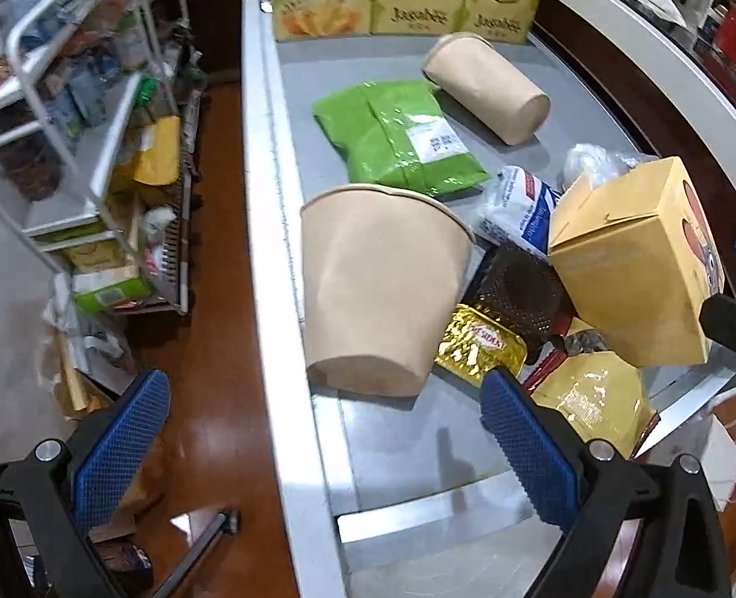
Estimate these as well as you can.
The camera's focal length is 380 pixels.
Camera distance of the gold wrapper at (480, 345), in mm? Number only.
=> 178
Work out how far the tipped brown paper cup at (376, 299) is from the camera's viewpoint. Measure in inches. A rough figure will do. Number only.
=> 6
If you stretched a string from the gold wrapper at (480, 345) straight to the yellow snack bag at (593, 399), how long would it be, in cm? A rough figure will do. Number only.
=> 6
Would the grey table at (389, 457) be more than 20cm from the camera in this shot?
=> No.
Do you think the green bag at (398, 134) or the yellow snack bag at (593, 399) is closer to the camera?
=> yellow snack bag
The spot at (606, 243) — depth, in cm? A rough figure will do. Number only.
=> 15
